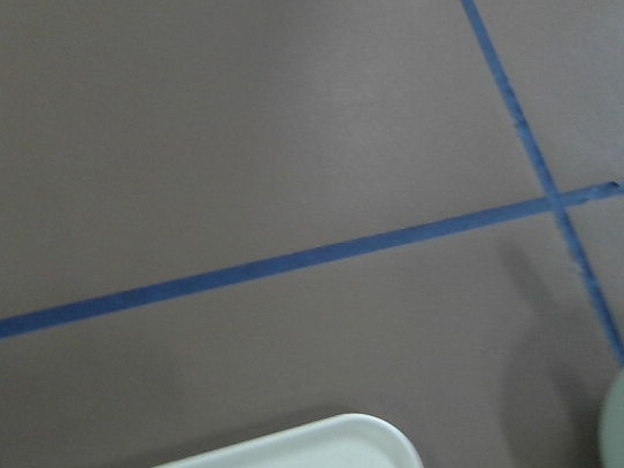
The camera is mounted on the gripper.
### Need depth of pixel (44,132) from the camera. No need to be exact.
about 306 mm

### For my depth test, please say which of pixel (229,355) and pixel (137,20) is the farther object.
pixel (137,20)

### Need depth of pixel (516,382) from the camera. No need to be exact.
about 310 mm

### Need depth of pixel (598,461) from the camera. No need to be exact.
about 304 mm

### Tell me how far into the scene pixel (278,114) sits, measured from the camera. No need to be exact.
about 335 mm

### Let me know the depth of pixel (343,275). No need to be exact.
about 312 mm

